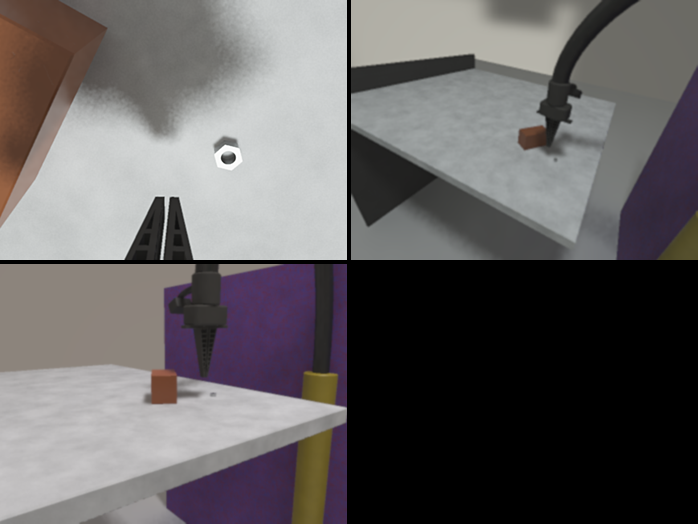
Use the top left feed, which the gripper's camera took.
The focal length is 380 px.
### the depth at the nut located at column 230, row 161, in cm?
20.0cm.

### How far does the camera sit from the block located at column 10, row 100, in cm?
13.4cm.

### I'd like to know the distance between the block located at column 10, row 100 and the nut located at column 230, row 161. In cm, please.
11.2cm.

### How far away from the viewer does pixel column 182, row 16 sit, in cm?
17.5cm.

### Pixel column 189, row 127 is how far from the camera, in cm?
19.7cm.

